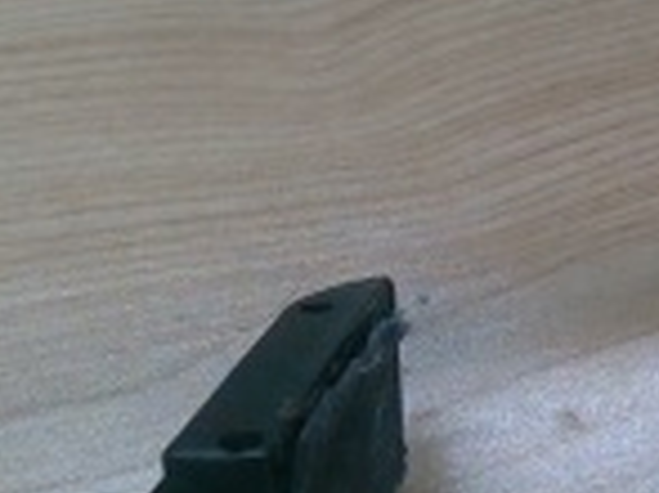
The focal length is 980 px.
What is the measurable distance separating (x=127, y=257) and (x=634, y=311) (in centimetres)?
6.4

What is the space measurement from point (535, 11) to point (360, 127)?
0.032 metres

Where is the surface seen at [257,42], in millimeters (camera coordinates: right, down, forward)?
(-9, -29, 150)

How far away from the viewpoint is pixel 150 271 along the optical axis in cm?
13.1

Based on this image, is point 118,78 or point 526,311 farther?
point 118,78

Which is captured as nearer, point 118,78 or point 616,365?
point 616,365

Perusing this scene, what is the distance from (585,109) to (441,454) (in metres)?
0.053

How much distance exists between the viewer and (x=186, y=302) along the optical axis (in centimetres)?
12.7

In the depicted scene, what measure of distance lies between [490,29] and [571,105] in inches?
0.73

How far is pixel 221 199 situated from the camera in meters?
0.135

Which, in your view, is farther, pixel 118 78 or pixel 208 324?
pixel 118 78

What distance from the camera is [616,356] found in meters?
0.110

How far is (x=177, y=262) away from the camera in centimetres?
13.1

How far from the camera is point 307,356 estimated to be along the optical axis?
0.081m

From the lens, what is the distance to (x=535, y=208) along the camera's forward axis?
0.124 m

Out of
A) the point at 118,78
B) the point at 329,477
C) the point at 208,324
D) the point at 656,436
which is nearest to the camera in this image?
the point at 329,477

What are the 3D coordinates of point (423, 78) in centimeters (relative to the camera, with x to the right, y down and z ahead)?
(1.4, -2.4, 14.0)

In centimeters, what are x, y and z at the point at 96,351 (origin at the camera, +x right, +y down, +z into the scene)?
(-2.7, 1.3, 12.6)

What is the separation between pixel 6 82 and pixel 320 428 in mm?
98

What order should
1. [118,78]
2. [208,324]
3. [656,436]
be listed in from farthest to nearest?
[118,78]
[208,324]
[656,436]

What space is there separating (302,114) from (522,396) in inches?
2.07

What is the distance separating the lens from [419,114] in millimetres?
136

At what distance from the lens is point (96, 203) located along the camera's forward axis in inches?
5.46
